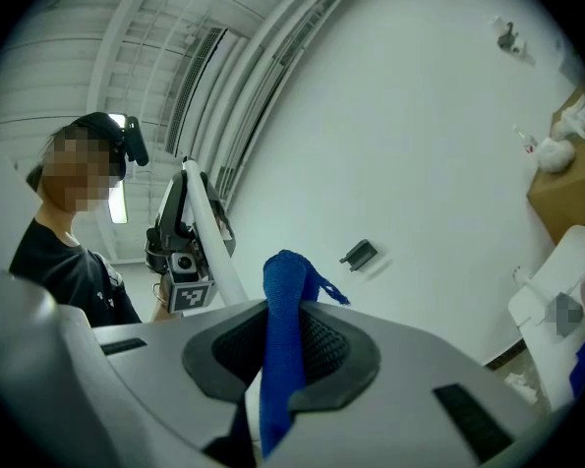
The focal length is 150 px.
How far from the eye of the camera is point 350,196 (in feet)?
2.787

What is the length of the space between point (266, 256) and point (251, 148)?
113.7cm

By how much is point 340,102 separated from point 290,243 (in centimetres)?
113.5

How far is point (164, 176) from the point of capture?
138.4cm

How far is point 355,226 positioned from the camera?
840 millimetres

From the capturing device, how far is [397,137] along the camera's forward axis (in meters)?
0.623

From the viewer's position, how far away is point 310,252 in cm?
107.8

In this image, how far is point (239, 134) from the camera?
1.333 metres

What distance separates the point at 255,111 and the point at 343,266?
1.664 m

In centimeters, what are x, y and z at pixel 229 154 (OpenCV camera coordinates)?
(-69.9, -88.3, 145.0)

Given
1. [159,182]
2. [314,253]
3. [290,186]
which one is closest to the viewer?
[314,253]

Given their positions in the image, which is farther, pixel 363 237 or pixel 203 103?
pixel 203 103

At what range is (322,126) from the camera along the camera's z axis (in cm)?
92.7

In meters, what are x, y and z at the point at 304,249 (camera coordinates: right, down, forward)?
(0.089, 0.115, 1.112)

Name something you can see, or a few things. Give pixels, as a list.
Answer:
- handle (211, 245)
- cloth (288, 295)

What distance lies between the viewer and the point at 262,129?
4.625 feet

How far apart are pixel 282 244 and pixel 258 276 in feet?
1.815
